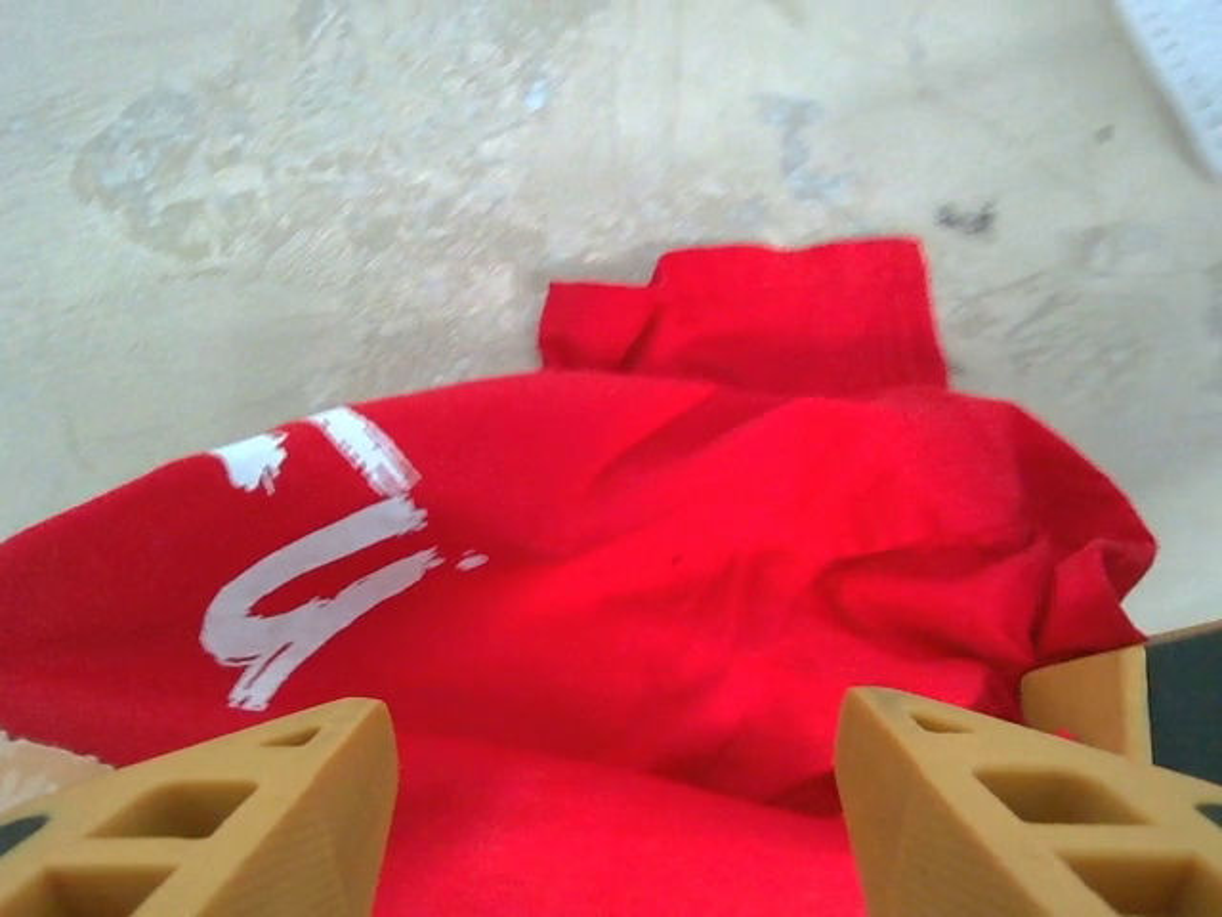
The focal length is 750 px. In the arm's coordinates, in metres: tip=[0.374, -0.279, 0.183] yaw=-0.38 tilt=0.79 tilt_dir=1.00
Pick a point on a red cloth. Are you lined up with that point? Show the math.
Red cloth: pixel (625, 564)
Spot straight below the gripper: (521, 707)
Gap right in the picture ~ 0.031 m
Gap up in the picture ~ 0.045 m
Picture right, in the arm's axes = (cos(yaw), sin(yaw)) = (cos(-0.38), sin(-0.38)) = (0.929, -0.371)
Picture up, in the arm's axes = (-sin(yaw), cos(yaw)) = (0.371, 0.929)
Move = gap right * picture right + gap up * picture up = 0.031 * (0.929, -0.371) + 0.045 * (0.371, 0.929) = (0.045, 0.030) m
Goal = tip + move = (0.374, -0.279) + (0.045, 0.030) = (0.419, -0.249) m
Length of the move = sqrt(0.045**2 + 0.030**2) = 0.054 m
Lined up (within 0.02 m)? 0.054 >= 0.02, so no
